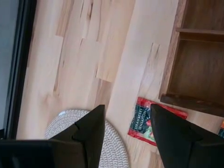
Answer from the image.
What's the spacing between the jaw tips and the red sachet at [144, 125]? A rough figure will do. About 139 mm
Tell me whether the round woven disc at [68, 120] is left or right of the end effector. Left
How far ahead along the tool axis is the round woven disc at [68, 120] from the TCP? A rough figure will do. About 158 mm
